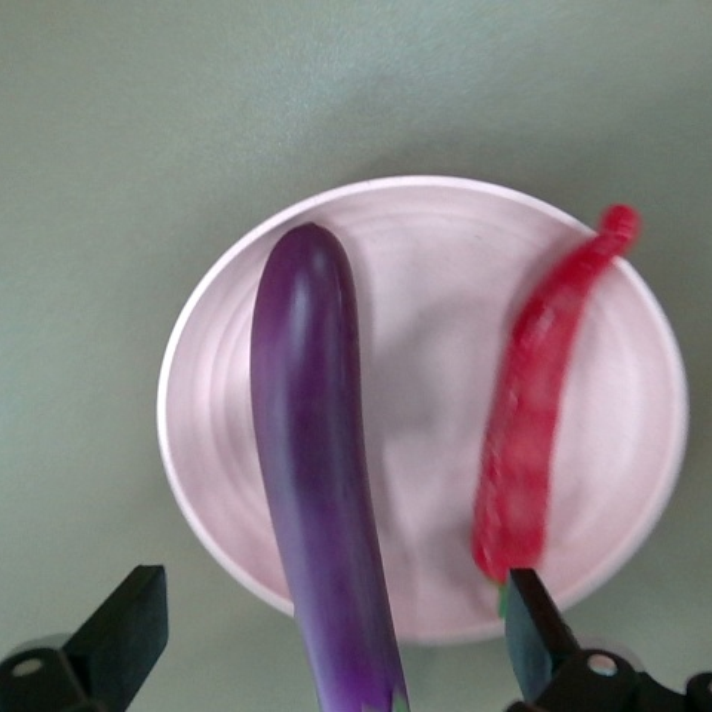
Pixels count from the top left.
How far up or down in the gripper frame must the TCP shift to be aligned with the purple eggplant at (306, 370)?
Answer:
Move the gripper 5.8 centimeters up.
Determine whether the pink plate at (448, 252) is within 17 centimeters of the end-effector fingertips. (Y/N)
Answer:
Y
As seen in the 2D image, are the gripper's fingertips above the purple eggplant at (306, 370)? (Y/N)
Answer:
N.
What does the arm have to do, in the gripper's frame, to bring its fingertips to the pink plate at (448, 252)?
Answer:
You'd move 3.7 centimeters right, 9.8 centimeters up and 5.4 centimeters forward.
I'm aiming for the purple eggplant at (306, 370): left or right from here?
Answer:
Going by the photo, left.
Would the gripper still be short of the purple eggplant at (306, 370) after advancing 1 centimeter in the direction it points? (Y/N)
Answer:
Y
